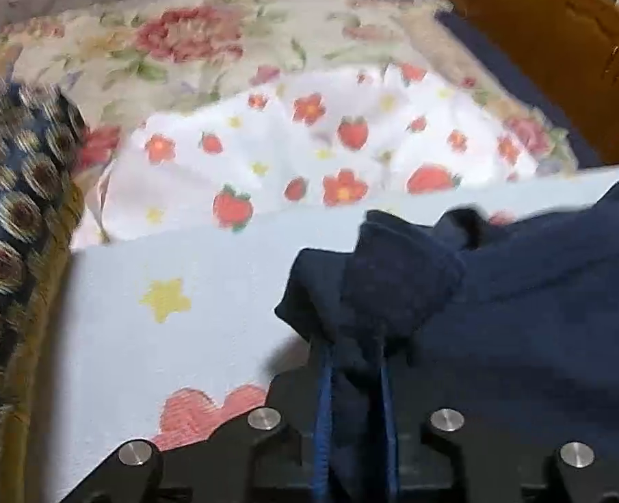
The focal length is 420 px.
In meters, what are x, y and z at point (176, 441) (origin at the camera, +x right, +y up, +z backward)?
(-0.047, -0.065, -0.131)

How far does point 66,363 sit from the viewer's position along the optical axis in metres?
0.141

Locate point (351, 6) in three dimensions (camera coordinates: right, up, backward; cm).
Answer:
(10.2, 68.4, -104.2)

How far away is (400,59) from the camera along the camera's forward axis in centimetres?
85.0

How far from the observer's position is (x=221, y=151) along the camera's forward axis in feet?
1.657

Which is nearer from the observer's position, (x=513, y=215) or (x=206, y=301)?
(x=206, y=301)

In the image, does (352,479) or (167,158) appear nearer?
(352,479)

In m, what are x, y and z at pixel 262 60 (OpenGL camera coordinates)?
(-0.099, 0.377, -0.782)

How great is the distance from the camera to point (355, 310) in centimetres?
10.6

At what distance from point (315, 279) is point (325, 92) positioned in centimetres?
55.7

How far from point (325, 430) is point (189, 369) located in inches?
3.32

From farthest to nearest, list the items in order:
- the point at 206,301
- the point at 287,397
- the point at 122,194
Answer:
1. the point at 122,194
2. the point at 206,301
3. the point at 287,397

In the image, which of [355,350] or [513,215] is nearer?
[355,350]

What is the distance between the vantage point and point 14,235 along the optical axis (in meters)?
0.103

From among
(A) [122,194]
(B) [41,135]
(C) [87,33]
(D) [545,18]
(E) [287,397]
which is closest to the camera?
(E) [287,397]

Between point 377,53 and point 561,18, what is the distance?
32.93 inches

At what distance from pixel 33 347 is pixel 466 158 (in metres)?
0.556

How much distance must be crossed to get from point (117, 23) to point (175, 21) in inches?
6.05

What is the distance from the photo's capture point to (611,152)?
1.064 metres

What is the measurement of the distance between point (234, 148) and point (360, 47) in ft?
1.696

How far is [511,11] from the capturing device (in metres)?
1.320

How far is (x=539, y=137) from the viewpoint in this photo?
69.7cm

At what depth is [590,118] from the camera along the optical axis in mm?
1114
